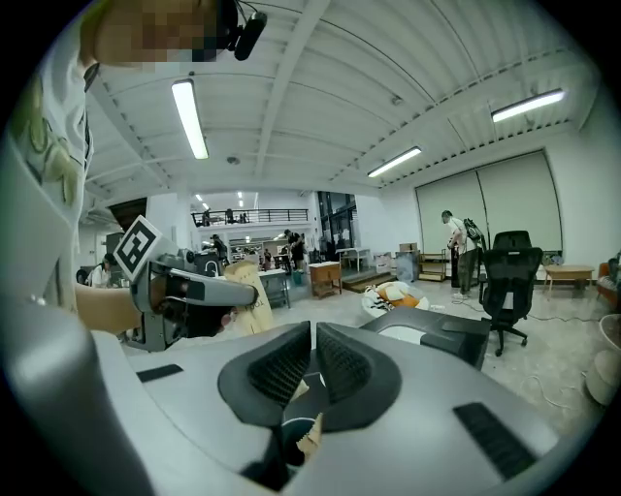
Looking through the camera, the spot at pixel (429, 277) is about 3.3 meters away.
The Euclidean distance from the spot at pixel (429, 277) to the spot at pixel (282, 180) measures 4.5 meters.
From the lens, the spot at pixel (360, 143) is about 2.4 meters away.
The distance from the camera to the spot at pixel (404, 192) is 4.0 meters.
